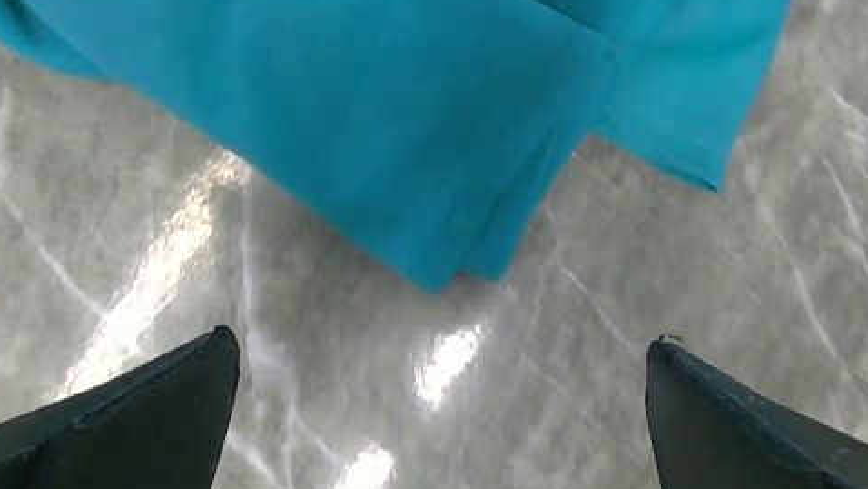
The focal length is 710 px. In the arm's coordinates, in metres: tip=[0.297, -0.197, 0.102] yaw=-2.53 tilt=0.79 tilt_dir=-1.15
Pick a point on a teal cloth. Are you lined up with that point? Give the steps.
Teal cloth: at (400, 15)
Spot straight below the gripper: (403, 292)
Error right in the picture ≈ -0.004 m
Error up in the picture ≈ 0.082 m
Picture right, in the arm's axes = (cos(yaw), sin(yaw)) = (cos(-2.53), sin(-2.53)) = (-0.819, -0.574)
Picture up, in the arm's axes = (-sin(yaw), cos(yaw)) = (0.574, -0.819)
Move = error right * picture right + error up * picture up = -0.004 * (-0.819, -0.574) + 0.082 * (0.574, -0.819) = (0.050, -0.065) m
Target = tip + move = (0.297, -0.197) + (0.050, -0.065) = (0.347, -0.262) m
Distance to move = sqrt(0.050^2 + (-0.065)^2) = 0.082 m
Lined up (within 0.02 m)? 0.082 >= 0.02, so no
